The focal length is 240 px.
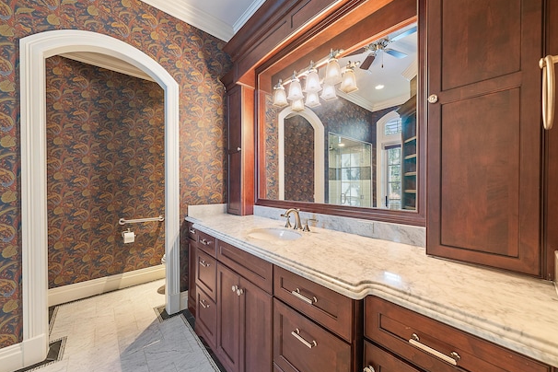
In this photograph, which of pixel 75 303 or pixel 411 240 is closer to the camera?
pixel 411 240

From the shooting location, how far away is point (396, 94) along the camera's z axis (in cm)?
140

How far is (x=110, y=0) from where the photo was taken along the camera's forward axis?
199 cm

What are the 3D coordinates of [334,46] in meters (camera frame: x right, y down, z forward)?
(0.42, -1.05, 1.79)

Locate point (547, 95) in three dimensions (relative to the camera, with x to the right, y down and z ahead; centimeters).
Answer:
(66, -22, 56)

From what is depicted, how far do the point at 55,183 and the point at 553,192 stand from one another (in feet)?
11.9

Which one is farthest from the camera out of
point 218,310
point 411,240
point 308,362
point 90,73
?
point 90,73

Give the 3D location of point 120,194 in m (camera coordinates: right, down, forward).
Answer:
(-1.90, 0.11, 2.87)

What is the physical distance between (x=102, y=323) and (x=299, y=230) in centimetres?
202

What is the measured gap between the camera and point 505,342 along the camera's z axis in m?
0.53

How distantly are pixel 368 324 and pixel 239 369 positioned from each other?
0.99 meters

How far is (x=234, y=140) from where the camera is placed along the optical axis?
8.23 feet

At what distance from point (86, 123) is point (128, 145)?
0.43m

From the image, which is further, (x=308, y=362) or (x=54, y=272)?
(x=54, y=272)

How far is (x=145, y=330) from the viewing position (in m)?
2.05

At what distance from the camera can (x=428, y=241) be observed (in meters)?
1.06

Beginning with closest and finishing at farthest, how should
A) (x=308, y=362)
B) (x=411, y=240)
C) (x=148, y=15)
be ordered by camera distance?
(x=308, y=362)
(x=411, y=240)
(x=148, y=15)

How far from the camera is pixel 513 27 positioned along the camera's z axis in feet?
2.75

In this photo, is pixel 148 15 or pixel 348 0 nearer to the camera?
pixel 348 0

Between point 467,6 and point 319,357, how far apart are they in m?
1.51

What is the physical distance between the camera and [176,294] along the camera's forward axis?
7.56 ft

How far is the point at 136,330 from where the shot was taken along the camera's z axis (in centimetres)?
205

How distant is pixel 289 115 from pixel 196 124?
953 mm
